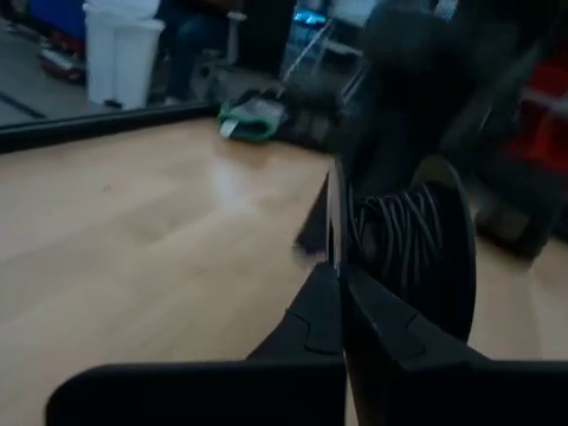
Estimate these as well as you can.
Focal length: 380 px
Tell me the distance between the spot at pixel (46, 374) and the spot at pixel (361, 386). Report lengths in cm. 17.1
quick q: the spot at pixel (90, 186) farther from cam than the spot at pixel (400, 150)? Yes.
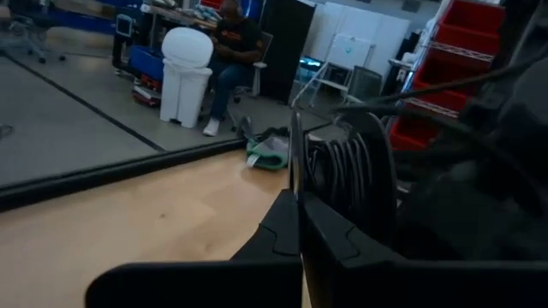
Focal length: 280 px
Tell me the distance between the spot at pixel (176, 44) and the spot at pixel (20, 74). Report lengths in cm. 177.8
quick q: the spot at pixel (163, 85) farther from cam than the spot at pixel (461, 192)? Yes.
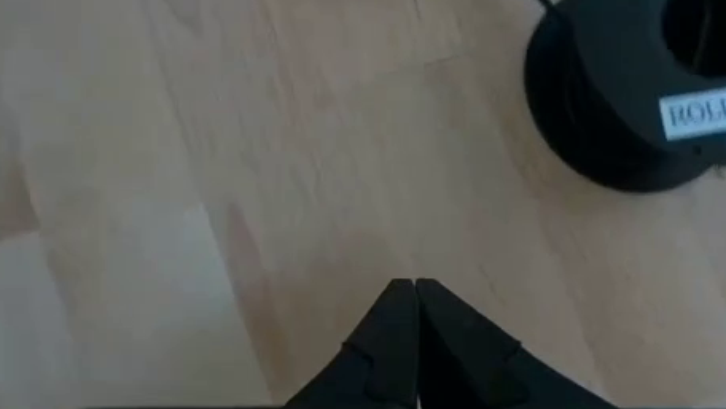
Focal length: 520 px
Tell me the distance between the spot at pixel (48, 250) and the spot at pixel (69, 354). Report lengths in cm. 2.8
